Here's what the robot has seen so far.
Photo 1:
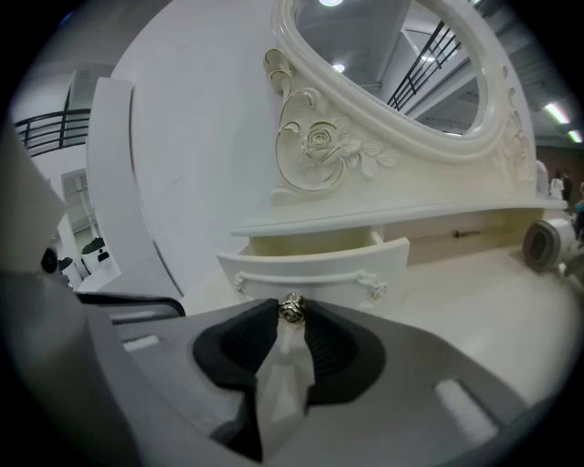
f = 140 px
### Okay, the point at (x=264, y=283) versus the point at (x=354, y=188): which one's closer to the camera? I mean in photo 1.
the point at (x=264, y=283)

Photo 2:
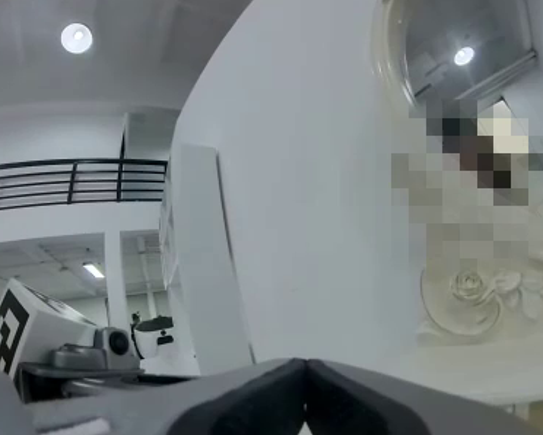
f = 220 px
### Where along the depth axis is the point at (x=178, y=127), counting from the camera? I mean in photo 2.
about 2.775 m

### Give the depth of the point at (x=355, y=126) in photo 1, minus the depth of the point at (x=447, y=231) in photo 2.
-0.076 m

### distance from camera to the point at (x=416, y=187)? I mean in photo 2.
about 0.301 m

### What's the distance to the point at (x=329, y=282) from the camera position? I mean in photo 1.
about 0.101 m

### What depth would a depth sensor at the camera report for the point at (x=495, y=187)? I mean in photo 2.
about 0.202 m

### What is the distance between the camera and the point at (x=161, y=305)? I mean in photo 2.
about 4.076 m

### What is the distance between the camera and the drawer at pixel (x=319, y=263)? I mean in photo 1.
about 0.102 m

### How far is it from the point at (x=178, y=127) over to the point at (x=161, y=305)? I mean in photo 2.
about 3.324 m

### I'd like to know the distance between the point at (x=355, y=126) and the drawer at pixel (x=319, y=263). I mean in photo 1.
about 0.228 m

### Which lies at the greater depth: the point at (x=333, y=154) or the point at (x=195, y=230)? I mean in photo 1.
the point at (x=195, y=230)

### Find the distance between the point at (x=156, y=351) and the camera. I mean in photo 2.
about 1.858 m

